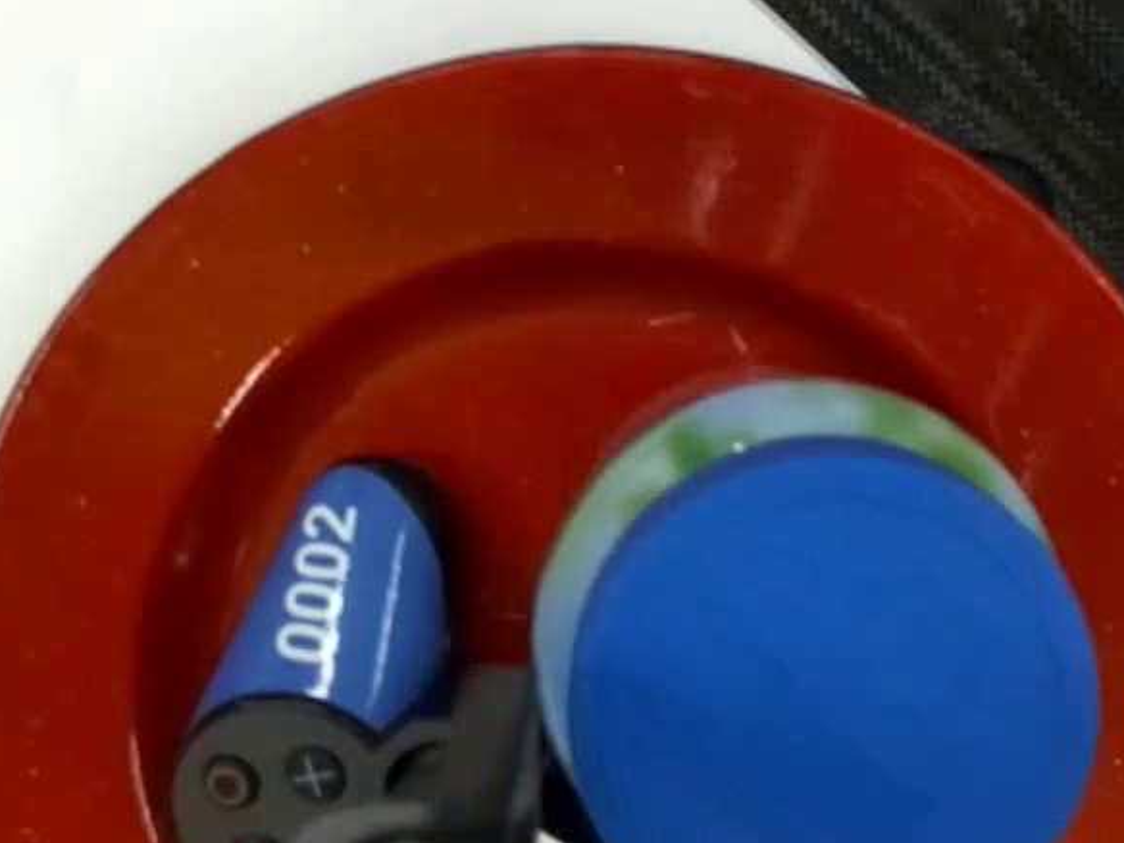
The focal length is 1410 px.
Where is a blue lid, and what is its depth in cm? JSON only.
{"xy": [832, 655], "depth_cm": 15.5}
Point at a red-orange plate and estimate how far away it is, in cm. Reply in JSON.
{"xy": [541, 235], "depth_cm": 27.0}
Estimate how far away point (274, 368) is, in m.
0.274
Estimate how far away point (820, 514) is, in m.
0.152
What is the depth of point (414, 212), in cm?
26.7
